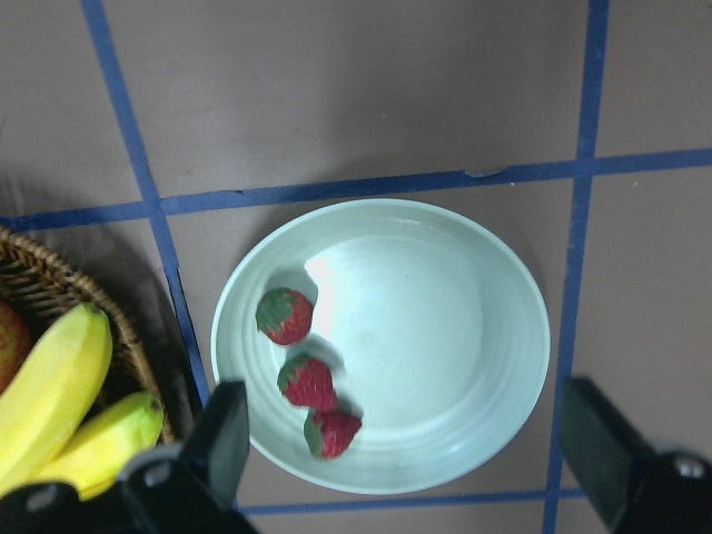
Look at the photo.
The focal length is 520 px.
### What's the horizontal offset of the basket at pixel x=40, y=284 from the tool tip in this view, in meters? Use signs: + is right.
-0.206

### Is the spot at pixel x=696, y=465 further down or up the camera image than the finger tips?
down

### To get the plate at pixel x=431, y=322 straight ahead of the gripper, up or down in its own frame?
down

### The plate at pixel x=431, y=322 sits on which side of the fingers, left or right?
right

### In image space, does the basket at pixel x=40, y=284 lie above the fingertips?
yes

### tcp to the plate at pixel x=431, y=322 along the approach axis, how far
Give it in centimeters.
15.2

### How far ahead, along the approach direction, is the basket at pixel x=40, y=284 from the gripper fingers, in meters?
0.144

